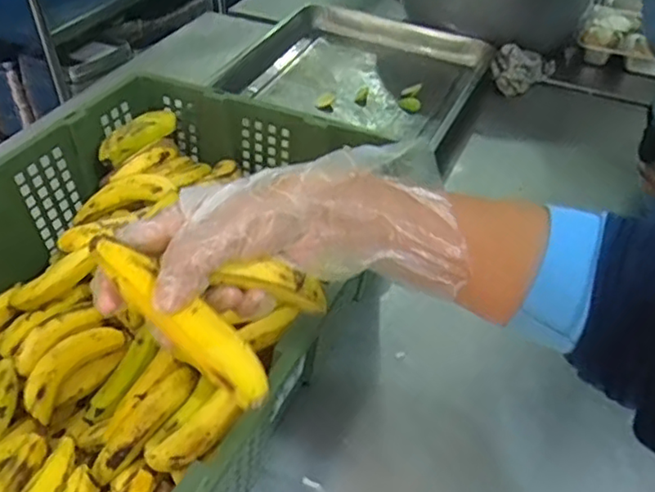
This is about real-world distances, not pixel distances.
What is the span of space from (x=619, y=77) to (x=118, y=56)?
5.421ft

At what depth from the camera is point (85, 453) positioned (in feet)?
1.734

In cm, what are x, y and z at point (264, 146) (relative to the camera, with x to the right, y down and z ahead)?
(-7.7, -12.2, 76.0)

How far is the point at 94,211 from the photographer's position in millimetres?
689

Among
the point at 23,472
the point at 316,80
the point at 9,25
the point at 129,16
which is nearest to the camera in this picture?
the point at 23,472

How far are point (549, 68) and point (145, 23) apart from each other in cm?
198.8

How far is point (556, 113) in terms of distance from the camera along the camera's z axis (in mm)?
1150

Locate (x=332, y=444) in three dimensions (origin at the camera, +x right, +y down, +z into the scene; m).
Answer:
(0.005, 0.186, 0.583)

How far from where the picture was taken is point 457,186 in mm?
997

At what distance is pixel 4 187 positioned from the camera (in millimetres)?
637

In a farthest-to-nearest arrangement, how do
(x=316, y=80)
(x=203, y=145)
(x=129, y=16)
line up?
1. (x=129, y=16)
2. (x=316, y=80)
3. (x=203, y=145)

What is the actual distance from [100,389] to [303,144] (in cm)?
34.6

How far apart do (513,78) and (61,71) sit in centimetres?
151.8

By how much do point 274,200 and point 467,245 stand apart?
0.117 meters

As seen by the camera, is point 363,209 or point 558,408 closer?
point 363,209

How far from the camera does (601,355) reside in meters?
0.356

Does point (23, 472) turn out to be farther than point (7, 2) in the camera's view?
No

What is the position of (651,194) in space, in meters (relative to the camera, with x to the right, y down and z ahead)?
(0.434, -0.069, 0.841)

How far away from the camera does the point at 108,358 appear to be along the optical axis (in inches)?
23.34

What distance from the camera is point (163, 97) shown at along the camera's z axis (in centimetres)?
79.3

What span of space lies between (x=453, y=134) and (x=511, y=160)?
4.18 inches

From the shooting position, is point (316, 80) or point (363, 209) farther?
point (316, 80)

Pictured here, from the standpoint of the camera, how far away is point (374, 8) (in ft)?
5.233
